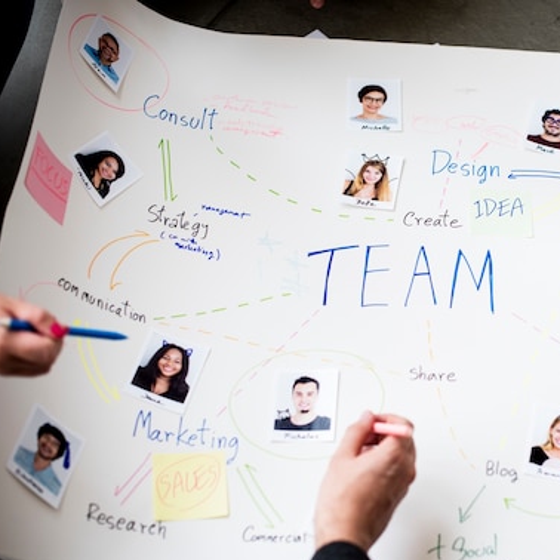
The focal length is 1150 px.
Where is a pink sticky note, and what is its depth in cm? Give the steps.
Position in the image: (48, 180)
Opposite edges: (37, 135), (60, 222)
Span in the image = √((60 − 37)² + (222 − 135)²) = 90 px
Physical span ≈ 9.6 cm
Distance from the camera = focal length × physical span ÷ span in the image = 1150 × 9.6 ÷ 90 = 122.7 cm
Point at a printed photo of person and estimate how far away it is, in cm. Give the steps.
Position in the image: (45, 457)
Opposite edges: (43, 409), (46, 502)
Span in the image = √((46 − 43)² + (502 − 409)²) = 93 px
Physical span ≈ 9.2 cm
Distance from the camera = focal length × physical span ÷ span in the image = 1150 × 9.2 ÷ 93 = 113.8 cm
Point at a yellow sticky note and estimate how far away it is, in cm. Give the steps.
Position in the image: (190, 486)
Opposite edges: (154, 485), (227, 486)
Span in the image = √((227 − 154)² + (486 − 485)²) = 73 px
Physical span ≈ 7.3 cm
Distance from the camera = focal length × physical span ÷ span in the image = 1150 × 7.3 ÷ 73 = 115.0 cm
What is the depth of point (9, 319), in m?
1.041
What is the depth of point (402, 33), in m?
1.501
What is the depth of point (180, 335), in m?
1.205
